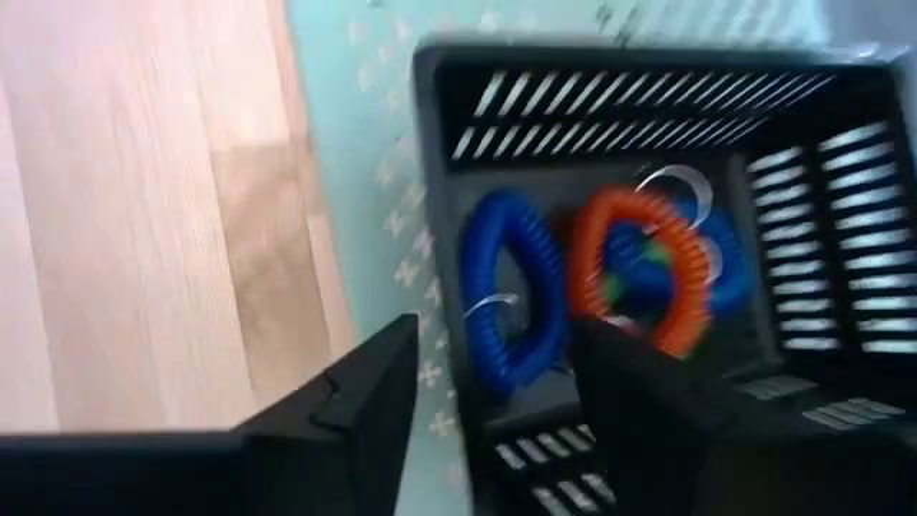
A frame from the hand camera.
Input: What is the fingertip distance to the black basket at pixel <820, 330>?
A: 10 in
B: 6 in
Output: B
